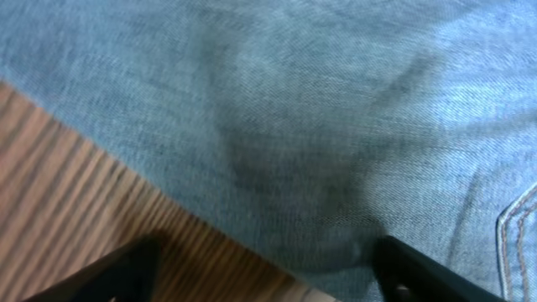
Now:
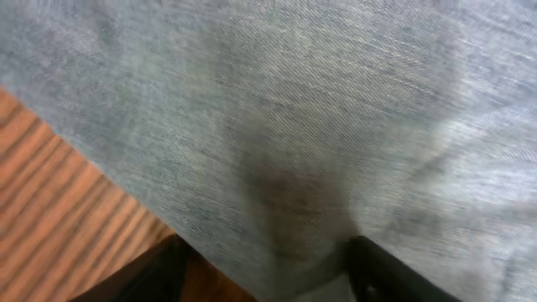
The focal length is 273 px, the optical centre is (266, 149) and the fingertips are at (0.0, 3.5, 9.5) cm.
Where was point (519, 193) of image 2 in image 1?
[484, 108]
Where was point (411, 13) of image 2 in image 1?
out of view
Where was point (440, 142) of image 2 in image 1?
[403, 57]
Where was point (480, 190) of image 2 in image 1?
[446, 108]
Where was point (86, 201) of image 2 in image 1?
[39, 146]
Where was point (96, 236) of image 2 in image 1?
[55, 181]
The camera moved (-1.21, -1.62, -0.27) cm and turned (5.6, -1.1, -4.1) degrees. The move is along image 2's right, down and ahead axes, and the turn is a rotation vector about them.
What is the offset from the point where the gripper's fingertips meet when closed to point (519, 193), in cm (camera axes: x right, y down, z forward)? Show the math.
Same point in image 1: (484, 108)
Lens distortion: small
Without the rotation = (484, 108) rotated by (-5.6, 1.1, 4.1) degrees = (493, 150)
Disparity in y = 150 − 193 = -43 px
Pixels from centre = 150 − 149 = 1 px
Depth = (focal length × move down − pixels from centre × move ahead) / disparity = (273 × (-1.62) − 1 × (-0.27)) / (-43) = (-442.26 − (-0.27)) / (-43) = -441.99 / (-43) = 10.3 cm
Right of the camera ≈ 9.7 cm
Down from the camera ≈ 1.7 cm
From the fingertips = (right, down, depth) − fingertips = (9.7, 1.7, 10.3) − (0.0, 3.5, 9.5) = (9.7, -1.8, 0.8) cm
Is that point where the fingertips would close? no
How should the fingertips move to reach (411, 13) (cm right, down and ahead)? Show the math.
Same point in image 1: out of view, so can't triangulate
Estimated depth ≈ 10.0 cm
Right of the camera = (x − centre x) × depth / focal length = (411 − 266) × 10.0 / 273 = 5.3 cm
Down from the camera = (y − centre y) × depth / focal length = (13 − 149) × 10.0 / 273 = -5.0 cm
From the fingertips = (right, down, depth) − fingertips = (5.3, -5.0, 10.0) − (0.0, 3.5, 9.5) = (5.3, -8.5, 0.5) cm
Is that point where the fingertips would close? no
